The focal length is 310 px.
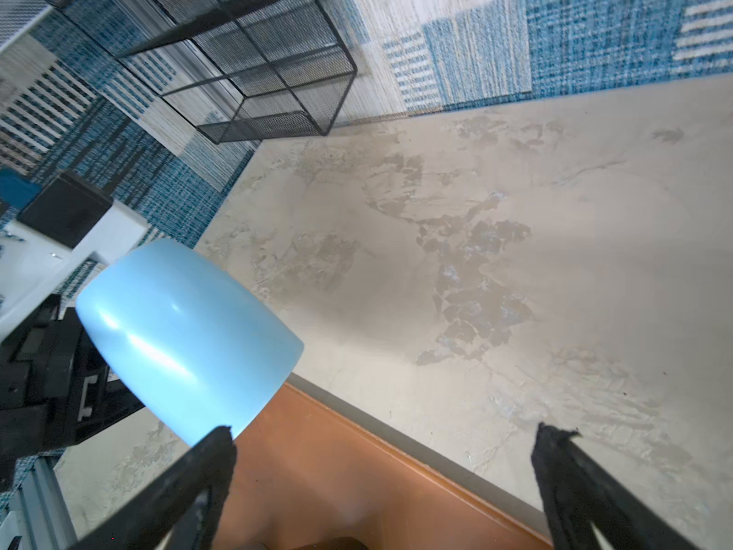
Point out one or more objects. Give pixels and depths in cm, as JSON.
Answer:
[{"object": "mug", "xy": [188, 333], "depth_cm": 16.5}]

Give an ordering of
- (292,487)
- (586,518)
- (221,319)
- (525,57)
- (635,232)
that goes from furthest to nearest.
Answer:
(525,57), (292,487), (635,232), (221,319), (586,518)

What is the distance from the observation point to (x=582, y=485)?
70 mm

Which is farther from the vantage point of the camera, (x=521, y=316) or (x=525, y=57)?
(x=525, y=57)

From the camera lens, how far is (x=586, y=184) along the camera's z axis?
11.73 inches

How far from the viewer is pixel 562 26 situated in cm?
33.1

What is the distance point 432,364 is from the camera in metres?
0.299

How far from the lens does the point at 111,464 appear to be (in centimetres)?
48.4

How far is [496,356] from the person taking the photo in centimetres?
27.2

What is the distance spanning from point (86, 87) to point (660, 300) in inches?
33.73

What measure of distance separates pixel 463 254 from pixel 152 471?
48.3 cm

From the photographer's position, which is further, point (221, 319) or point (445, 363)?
point (445, 363)

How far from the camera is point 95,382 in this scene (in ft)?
0.654

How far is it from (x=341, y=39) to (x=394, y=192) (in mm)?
214

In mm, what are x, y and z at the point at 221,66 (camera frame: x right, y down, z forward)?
(-283, -384, 623)

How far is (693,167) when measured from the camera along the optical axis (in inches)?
10.02

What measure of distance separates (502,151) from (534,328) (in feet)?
0.701

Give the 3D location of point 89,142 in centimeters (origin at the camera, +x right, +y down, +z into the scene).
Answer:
(-49.3, -22.2, 58.1)
